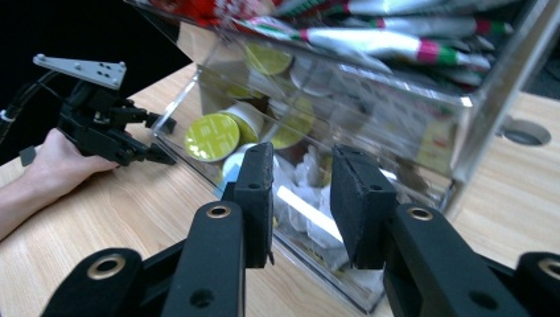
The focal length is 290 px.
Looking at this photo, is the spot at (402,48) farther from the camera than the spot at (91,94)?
No.
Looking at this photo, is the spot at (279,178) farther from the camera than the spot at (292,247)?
Yes.
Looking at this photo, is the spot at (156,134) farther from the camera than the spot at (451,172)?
Yes.
